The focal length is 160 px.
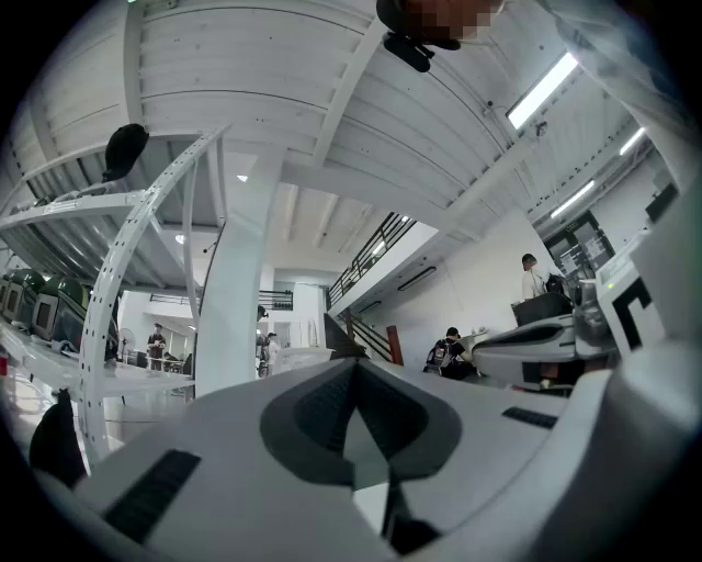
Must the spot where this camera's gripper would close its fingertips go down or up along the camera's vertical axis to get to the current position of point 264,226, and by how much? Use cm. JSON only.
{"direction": "up", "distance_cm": 35.1}

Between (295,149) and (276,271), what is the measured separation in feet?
18.045

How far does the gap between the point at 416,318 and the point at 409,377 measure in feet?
14.339

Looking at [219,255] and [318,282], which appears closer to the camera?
[219,255]

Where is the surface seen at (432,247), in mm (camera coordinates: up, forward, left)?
(668, 3187, -1619)

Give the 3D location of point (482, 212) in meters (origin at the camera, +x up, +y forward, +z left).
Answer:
(1.202, 2.390, -2.274)

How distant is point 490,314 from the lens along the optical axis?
8.367 feet

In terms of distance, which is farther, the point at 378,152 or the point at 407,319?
the point at 407,319

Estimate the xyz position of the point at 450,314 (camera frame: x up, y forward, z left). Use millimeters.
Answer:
(-754, 3275, -2097)

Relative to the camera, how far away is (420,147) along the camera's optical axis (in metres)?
1.462

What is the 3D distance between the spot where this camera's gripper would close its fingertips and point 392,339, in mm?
3317

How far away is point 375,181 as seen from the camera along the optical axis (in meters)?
1.750

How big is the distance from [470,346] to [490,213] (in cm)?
248.7

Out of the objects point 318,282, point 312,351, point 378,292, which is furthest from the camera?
point 318,282

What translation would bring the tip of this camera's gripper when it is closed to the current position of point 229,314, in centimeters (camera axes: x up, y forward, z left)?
(-8.7, 46.2, 51.0)

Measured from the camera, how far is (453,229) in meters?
2.473

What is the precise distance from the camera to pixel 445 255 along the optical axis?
348.8 cm

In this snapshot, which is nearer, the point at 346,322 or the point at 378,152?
the point at 378,152

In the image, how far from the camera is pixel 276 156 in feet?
3.805

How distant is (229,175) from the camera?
1452 millimetres

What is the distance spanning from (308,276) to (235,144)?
5684 mm

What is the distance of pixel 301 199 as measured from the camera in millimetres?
4168

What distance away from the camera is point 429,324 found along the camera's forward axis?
369.8 centimetres

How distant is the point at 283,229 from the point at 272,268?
1727mm

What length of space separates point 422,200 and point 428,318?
9.061 ft

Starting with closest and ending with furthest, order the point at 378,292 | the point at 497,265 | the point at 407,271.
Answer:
the point at 497,265 < the point at 407,271 < the point at 378,292

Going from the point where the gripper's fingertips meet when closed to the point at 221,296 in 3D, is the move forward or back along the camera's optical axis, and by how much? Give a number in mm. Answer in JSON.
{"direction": "forward", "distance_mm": 471}
